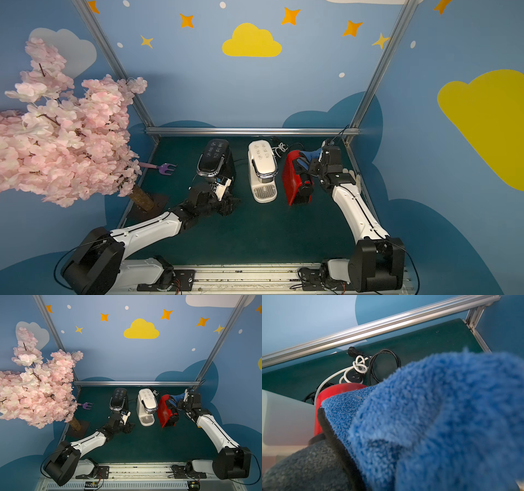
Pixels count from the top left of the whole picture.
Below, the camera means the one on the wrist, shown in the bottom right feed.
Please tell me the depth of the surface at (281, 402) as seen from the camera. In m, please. 0.19
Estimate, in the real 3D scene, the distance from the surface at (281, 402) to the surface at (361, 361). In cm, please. 25
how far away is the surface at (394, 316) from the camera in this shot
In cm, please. 38
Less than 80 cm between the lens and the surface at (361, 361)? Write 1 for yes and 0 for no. 1
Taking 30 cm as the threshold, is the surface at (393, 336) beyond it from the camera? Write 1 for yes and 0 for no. 1
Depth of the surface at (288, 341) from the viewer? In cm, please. 42
